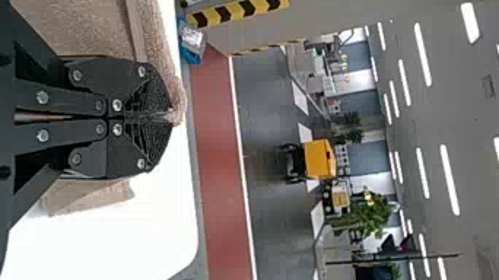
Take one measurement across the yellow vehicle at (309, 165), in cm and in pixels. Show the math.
Real span ≈ 51.2 cm
Opposite edges: (306, 143), (311, 178)
Span in the image = √((311 - 306)² + (178 - 143)²) = 35 px
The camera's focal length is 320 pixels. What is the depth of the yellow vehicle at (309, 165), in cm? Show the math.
Distance from the camera = focal length · real span / span in the image = 320 · 51.2 / 35 = 468.1 cm
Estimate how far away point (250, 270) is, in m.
2.829
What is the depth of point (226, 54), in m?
3.071
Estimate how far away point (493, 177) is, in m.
3.860
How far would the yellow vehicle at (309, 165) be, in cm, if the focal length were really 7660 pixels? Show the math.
Distance from the camera = focal length · real span / span in the image = 7660 · 51.2 / 35 = 11205.5 cm
